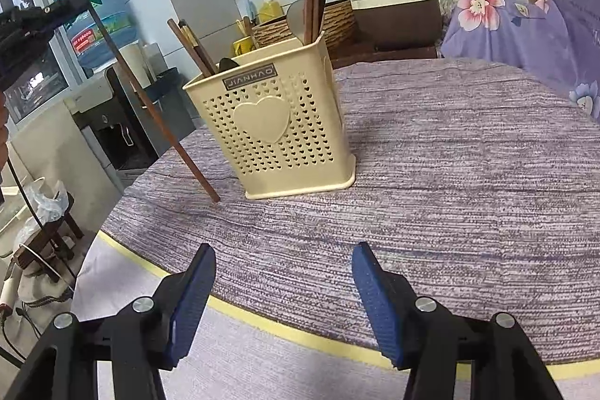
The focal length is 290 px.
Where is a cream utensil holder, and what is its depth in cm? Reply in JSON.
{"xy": [274, 124], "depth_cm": 27.3}
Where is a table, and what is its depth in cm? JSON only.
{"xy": [471, 176], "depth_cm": 24.3}
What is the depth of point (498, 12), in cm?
46.5
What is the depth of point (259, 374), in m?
0.17
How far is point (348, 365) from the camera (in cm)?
15.6
